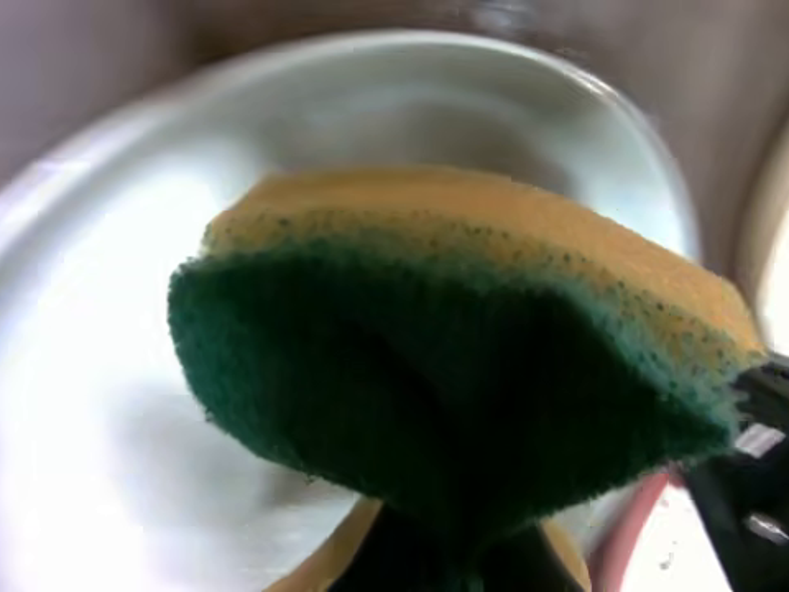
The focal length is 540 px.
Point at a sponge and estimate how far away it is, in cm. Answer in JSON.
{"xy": [461, 346], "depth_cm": 6.5}
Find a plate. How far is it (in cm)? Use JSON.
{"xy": [81, 413], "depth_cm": 9.6}
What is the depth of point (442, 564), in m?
0.071
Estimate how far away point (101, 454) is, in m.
0.101
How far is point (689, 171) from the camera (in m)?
0.165
